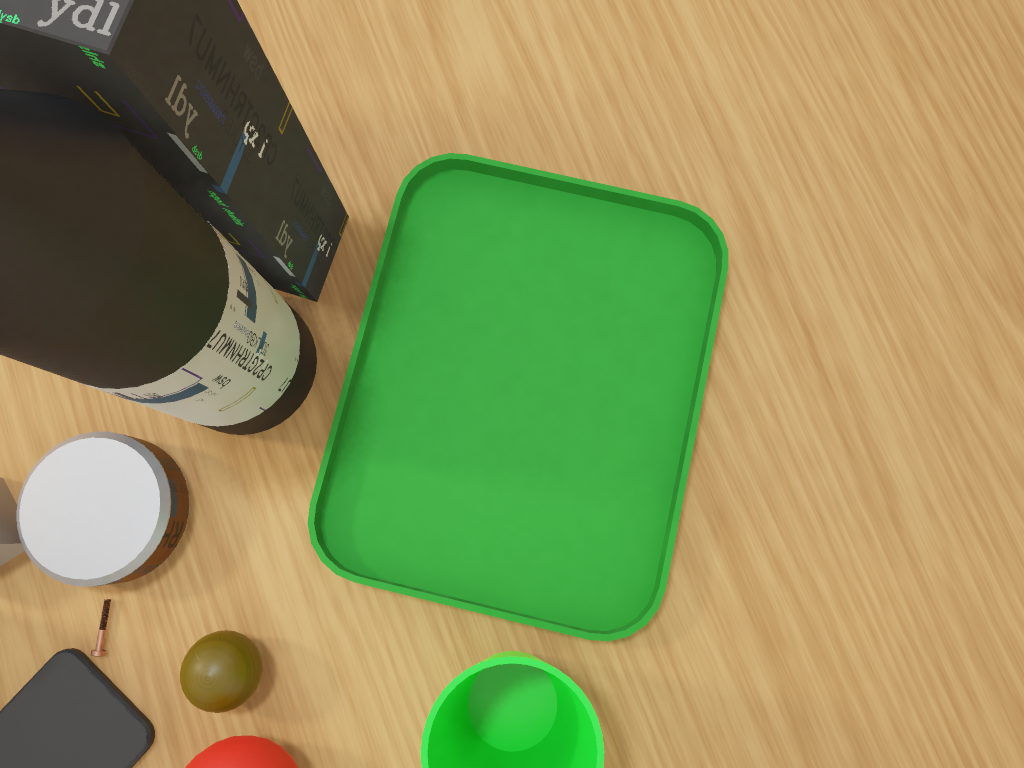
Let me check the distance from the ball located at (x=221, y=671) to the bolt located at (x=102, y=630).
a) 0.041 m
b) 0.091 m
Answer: b)
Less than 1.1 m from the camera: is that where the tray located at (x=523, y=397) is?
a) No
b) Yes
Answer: b)
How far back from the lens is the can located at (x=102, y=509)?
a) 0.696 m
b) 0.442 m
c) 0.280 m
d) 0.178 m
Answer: b)
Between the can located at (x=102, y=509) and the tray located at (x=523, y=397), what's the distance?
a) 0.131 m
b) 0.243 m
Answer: b)
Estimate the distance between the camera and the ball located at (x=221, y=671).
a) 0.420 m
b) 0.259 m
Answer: a)
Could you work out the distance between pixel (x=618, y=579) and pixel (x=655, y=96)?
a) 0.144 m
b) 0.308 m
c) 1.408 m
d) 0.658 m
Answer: b)
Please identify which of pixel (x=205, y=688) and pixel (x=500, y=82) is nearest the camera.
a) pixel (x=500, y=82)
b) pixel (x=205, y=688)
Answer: b)
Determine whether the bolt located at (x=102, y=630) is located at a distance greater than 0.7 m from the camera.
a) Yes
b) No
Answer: b)
